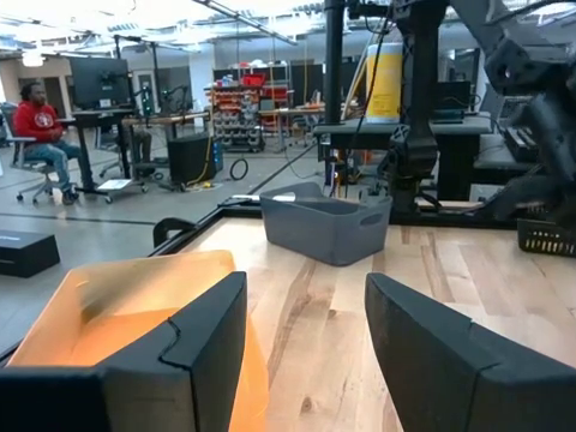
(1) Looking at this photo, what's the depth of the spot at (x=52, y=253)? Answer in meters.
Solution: 2.487 m
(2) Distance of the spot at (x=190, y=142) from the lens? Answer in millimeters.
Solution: 3698 mm
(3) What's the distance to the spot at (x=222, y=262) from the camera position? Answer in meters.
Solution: 0.472 m
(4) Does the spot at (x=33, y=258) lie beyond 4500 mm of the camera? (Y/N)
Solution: N
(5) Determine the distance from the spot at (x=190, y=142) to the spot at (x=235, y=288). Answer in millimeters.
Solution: 3793 mm
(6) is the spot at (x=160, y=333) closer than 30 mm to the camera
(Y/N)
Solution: N
